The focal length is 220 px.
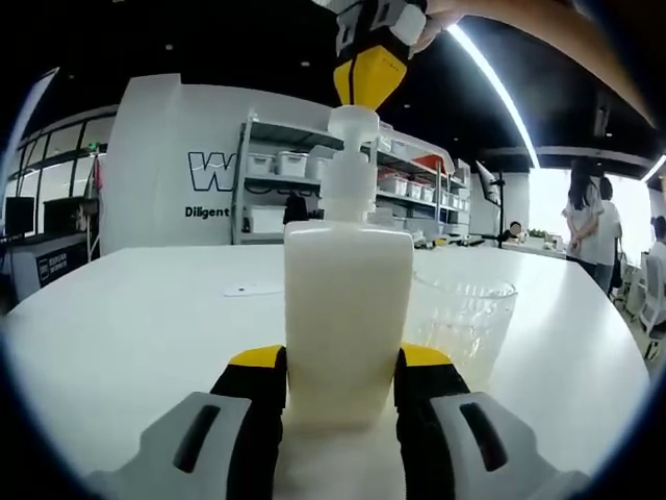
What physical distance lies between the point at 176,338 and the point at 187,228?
2400 mm

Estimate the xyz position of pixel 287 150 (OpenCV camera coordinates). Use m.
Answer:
(-0.610, -1.228, 2.419)

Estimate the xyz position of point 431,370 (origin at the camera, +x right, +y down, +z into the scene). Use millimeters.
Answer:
(41, 52, 80)

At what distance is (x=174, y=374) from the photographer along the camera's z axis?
0.384 ft

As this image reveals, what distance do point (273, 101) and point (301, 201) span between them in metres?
1.435

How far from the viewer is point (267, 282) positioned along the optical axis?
39.3 centimetres

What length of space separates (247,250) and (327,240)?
2.352ft

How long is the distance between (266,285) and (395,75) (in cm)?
35.9

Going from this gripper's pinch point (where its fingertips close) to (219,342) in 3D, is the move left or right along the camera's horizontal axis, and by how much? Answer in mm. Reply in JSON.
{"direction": "left", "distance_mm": 116}

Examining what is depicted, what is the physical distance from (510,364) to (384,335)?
0.559 feet

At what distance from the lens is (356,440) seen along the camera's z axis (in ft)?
0.301

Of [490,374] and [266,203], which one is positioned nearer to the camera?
[490,374]

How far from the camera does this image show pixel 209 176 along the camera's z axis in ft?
6.753

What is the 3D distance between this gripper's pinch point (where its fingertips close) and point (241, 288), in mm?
275

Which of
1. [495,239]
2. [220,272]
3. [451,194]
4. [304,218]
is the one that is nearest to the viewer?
[220,272]

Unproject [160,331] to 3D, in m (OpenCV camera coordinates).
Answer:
(-0.192, 0.087, 0.168)

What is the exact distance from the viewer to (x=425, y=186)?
124.38 inches

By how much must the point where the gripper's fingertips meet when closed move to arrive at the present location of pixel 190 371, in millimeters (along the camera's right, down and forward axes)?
(-117, 47, 4)

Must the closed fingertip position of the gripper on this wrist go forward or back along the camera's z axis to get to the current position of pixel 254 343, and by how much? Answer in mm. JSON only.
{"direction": "forward", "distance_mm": 68}

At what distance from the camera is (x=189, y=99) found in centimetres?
167.0

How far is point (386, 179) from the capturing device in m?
2.891

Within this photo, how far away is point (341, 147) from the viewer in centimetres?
247.7

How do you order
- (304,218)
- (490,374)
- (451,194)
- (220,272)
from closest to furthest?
(490,374), (220,272), (304,218), (451,194)

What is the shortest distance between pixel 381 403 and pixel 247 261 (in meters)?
0.527

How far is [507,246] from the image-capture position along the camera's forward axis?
2669mm

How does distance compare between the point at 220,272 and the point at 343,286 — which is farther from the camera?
the point at 220,272

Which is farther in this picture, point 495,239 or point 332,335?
point 495,239
